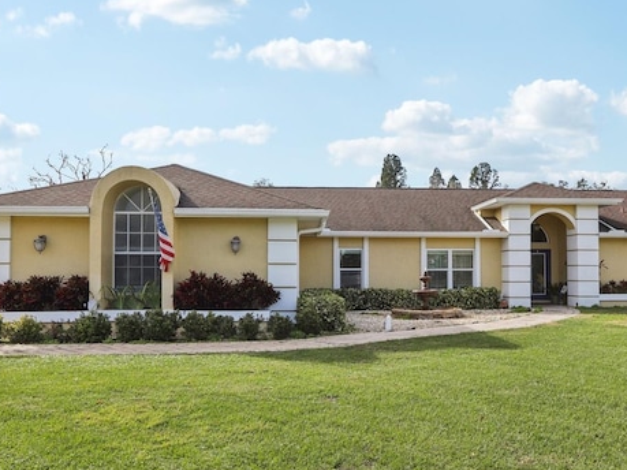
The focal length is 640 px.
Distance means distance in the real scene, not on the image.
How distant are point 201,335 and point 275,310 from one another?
7.36 feet

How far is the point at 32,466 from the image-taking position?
618cm

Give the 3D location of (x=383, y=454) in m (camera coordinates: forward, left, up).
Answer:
(6.32, -0.69, -2.16)

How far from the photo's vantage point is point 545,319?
17704mm

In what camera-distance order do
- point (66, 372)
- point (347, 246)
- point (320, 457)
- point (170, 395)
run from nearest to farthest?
1. point (320, 457)
2. point (170, 395)
3. point (66, 372)
4. point (347, 246)

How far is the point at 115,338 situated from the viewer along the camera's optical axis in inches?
554

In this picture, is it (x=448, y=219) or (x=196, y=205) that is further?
(x=448, y=219)

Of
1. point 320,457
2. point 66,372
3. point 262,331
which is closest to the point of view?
point 320,457

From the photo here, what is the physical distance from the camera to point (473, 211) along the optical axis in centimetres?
2378

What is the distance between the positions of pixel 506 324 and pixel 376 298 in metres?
5.71

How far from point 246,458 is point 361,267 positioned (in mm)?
15897

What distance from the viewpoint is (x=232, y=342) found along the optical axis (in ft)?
44.6

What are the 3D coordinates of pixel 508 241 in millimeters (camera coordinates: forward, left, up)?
(21358, -6641, -214)

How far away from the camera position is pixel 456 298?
21.3 meters

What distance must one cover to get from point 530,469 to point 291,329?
8833mm

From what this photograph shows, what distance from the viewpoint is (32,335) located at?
13.6m

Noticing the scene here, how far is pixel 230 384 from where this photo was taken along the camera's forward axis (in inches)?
352

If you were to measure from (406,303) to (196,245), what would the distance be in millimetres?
8276

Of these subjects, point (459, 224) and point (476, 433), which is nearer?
point (476, 433)

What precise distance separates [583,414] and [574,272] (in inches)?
598

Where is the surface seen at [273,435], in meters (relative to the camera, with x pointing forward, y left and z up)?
(6.83, 0.41, -2.11)

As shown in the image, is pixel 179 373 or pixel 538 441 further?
pixel 179 373

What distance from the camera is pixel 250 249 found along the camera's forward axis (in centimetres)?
1587
